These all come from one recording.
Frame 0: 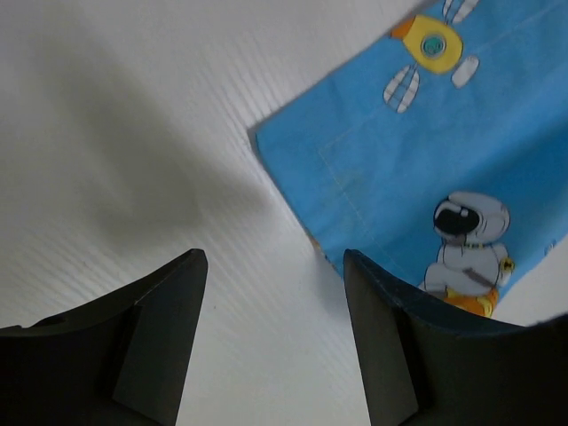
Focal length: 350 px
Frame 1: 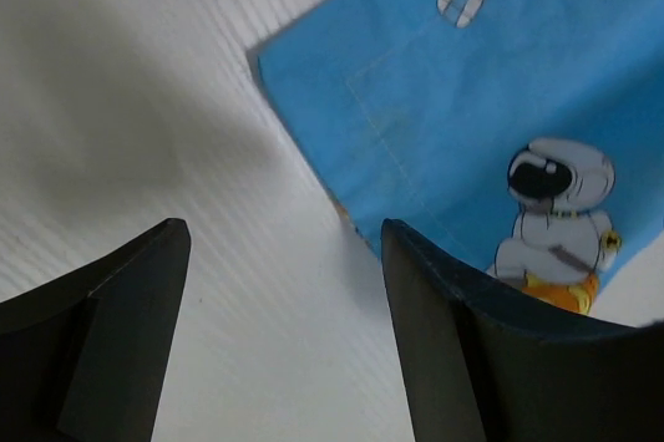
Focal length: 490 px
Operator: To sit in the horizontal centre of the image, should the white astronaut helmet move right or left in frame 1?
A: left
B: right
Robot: A
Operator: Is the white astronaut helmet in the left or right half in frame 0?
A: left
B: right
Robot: B
